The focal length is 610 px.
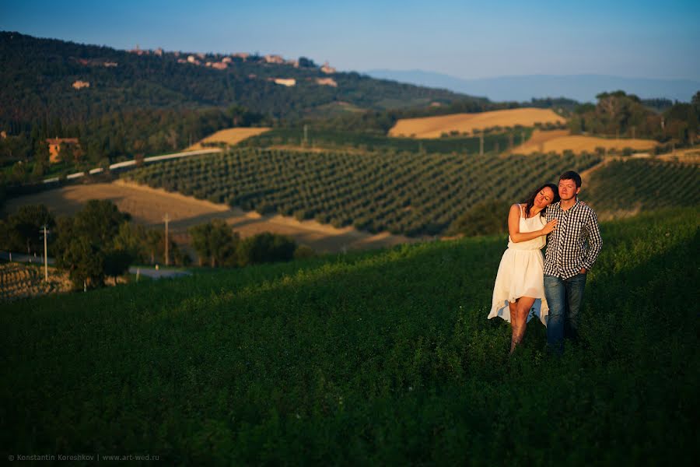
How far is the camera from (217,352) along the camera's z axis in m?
8.48

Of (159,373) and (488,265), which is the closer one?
(159,373)

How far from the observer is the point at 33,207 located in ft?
128

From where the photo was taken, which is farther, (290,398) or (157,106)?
(157,106)

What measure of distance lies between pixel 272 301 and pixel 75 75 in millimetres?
39995

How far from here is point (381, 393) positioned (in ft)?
21.0

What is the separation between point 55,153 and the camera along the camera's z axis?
43.0m

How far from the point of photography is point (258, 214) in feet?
202

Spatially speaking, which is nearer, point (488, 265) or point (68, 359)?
point (68, 359)

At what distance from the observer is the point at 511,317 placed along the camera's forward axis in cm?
750

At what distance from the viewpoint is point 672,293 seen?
27.4 feet

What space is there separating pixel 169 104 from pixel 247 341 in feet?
227

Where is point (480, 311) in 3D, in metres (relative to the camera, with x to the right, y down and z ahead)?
(1.98, 1.19, 9.20)

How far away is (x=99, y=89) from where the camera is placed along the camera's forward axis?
47875 mm

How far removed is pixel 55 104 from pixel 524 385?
139 feet

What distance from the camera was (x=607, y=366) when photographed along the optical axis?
21.1 ft

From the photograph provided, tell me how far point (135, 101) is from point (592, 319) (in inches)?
2224

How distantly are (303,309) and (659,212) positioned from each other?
691 inches

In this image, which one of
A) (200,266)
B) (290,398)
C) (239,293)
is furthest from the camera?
(200,266)

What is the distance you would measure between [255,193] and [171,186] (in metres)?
9.00

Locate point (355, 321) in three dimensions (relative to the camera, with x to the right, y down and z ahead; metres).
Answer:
(0.09, 1.37, 9.51)

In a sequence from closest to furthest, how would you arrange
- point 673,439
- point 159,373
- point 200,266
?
point 673,439 < point 159,373 < point 200,266

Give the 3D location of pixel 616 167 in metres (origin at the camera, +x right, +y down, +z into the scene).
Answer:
(29.46, -7.27, 67.12)
